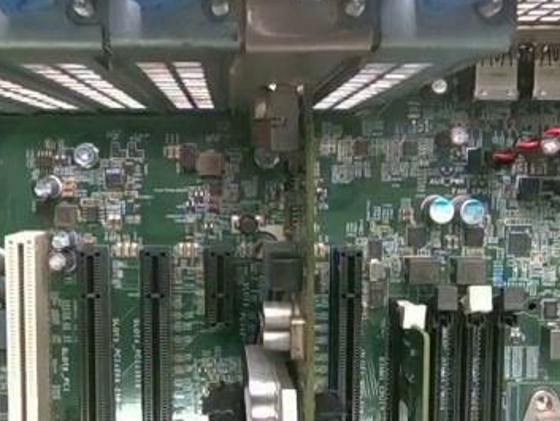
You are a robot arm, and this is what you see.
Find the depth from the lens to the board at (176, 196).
The board at (176, 196) is at a depth of 20.2 cm.

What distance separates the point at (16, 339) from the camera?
Relative to the camera, the point at (16, 339) sits at a depth of 18.8 cm.

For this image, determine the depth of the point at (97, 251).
Measured from the camera, the point at (97, 251) is 19.7 cm away.

